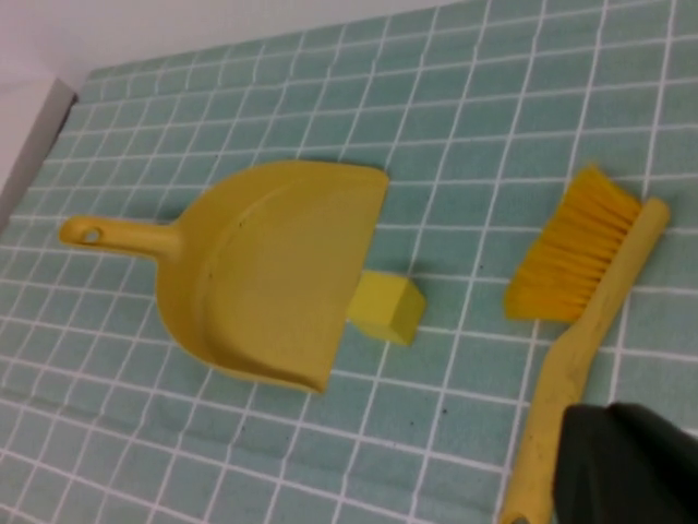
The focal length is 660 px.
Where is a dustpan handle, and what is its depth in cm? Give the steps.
Position in the image: (100, 234)
Endpoints: (61, 229), (180, 244)
Size in pixels = sqrt((180 - 61)**2 + (244 - 229)**2) = 120 px
Real size ~ 9.6 cm
Depth = focal length * real size / size in pixels = 660 * 9.6 / 120 = 52.8 cm
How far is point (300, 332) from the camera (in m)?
0.483
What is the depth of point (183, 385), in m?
0.511
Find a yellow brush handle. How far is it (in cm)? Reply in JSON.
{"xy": [570, 355], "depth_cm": 37.2}
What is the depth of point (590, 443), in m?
0.099
